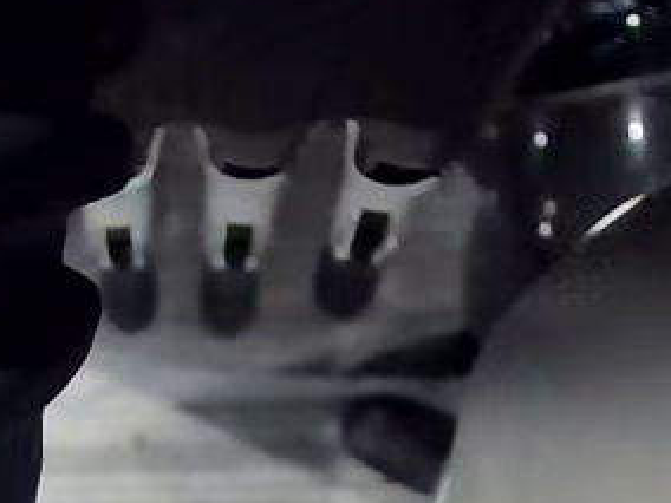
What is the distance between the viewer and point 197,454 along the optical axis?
0.590 metres

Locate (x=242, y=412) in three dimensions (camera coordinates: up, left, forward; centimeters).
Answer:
(-13.6, 7.9, 59.5)

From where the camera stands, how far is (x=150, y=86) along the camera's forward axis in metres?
0.065

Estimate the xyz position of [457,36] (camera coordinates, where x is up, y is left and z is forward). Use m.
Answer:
(0.019, -0.011, 0.073)

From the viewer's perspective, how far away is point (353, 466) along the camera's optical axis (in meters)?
0.578

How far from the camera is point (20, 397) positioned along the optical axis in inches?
2.30

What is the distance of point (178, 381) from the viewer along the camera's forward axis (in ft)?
1.992

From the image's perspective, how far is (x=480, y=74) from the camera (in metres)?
0.078

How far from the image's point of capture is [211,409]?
0.598m

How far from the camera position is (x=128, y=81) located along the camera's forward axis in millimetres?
62

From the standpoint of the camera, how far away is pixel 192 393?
603 mm
